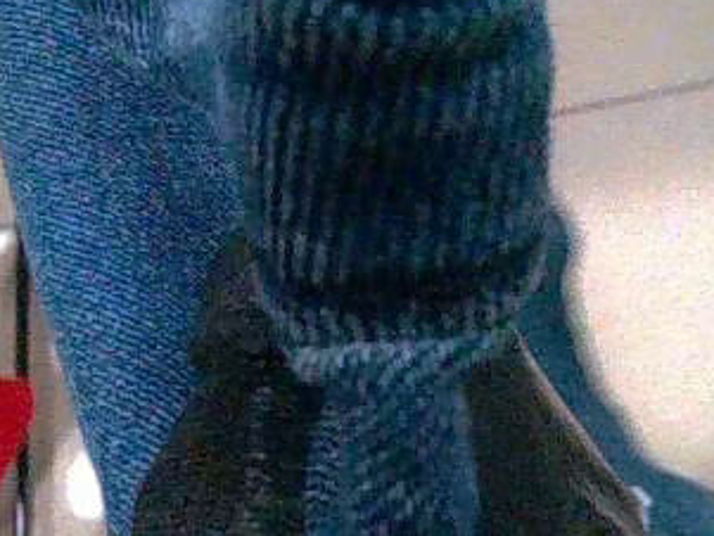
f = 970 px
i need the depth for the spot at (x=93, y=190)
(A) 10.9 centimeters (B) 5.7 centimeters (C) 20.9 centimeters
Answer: A
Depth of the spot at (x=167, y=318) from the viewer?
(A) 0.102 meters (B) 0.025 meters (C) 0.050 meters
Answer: A
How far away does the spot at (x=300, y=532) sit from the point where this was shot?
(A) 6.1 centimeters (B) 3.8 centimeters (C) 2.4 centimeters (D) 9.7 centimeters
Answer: A
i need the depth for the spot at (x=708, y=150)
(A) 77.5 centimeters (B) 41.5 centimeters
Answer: A
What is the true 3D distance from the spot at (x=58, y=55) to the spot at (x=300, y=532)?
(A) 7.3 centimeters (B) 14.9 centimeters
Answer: A
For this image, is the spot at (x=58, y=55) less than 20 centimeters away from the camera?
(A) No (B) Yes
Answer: B
